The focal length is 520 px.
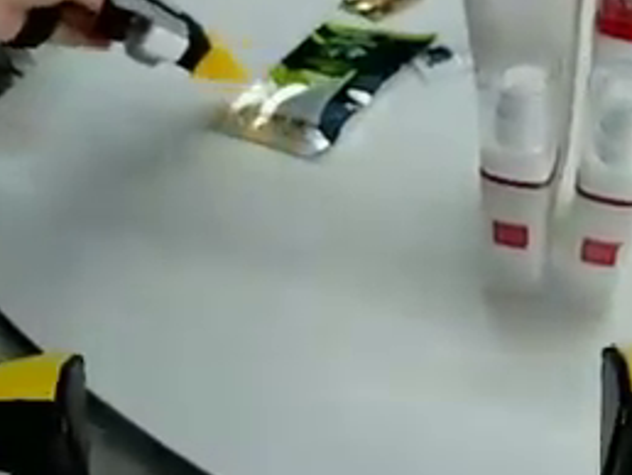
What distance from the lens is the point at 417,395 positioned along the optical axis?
22.3 cm

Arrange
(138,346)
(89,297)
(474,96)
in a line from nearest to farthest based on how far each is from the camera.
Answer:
(138,346) → (89,297) → (474,96)

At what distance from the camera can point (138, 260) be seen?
12.68 inches

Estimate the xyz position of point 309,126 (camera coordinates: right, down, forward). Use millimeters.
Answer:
(-5, -80, 367)

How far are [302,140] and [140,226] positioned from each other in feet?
0.419

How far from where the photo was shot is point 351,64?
1.327 ft

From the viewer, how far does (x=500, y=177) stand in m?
0.181

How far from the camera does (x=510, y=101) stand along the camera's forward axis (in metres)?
0.161

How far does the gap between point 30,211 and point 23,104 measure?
0.762 feet

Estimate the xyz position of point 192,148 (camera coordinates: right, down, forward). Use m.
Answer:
(-0.096, -0.067, 0.389)

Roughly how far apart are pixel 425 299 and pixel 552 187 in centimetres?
9.5

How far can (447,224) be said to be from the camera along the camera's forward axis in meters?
0.281

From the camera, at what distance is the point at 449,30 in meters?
0.409

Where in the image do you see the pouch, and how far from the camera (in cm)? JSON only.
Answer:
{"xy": [327, 82], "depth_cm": 39.6}

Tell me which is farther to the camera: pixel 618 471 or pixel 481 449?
pixel 481 449

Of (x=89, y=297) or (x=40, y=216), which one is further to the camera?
(x=40, y=216)

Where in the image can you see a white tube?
(527, 67)

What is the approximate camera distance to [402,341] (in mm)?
242
